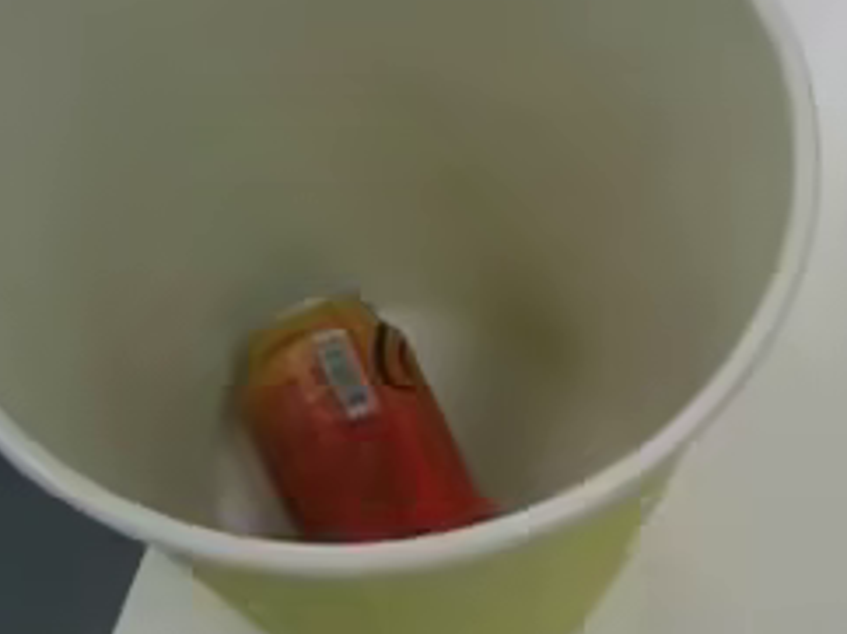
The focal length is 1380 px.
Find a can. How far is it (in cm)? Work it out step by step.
Location: (341, 415)
Endpoints: (272, 472), (431, 392)
Apparent size = √((431 - 272)² + (472 - 392)²) = 178 px
Physical size ≈ 6.2 cm
Distance from the camera = focal length · physical size / apparent size = 1380 · 6.2 / 178 = 48.1 cm
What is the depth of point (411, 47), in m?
0.410
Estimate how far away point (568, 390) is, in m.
0.519
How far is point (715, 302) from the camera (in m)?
0.370
